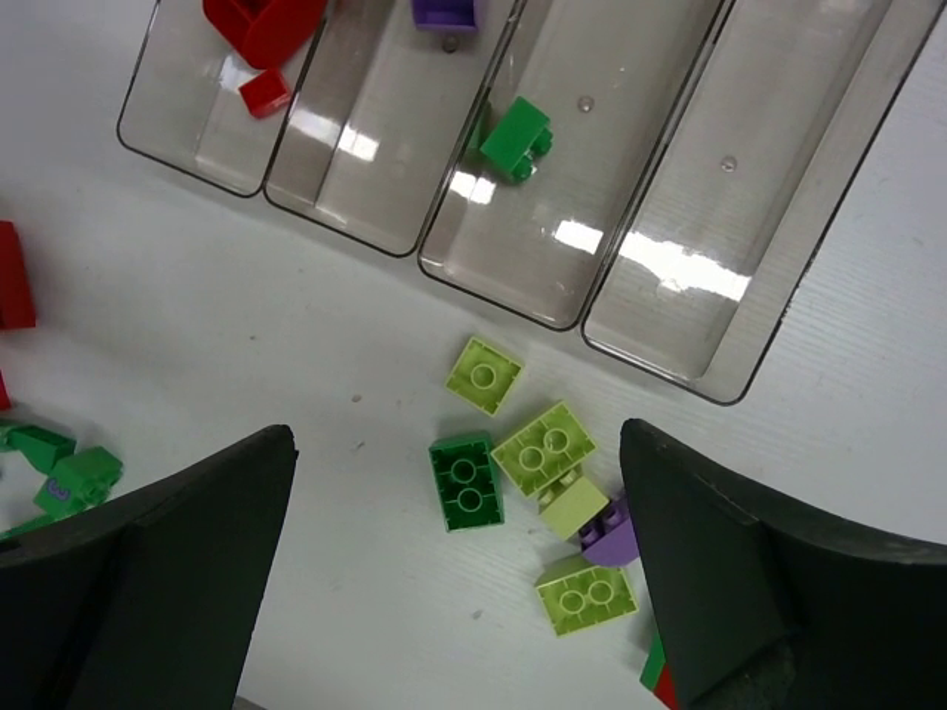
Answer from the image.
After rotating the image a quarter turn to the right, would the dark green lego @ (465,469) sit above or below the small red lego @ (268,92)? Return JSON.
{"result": "below"}
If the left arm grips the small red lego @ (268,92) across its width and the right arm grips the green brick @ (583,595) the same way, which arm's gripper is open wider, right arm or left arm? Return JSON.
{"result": "right arm"}
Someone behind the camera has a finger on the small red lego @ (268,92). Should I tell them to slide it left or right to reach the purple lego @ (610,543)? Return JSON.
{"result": "right"}
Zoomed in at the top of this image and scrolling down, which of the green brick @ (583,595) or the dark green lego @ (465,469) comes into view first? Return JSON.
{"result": "the dark green lego"}
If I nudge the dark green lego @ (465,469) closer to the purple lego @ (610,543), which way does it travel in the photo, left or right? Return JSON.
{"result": "right"}
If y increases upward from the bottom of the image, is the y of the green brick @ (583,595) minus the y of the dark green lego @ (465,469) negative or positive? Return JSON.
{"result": "negative"}
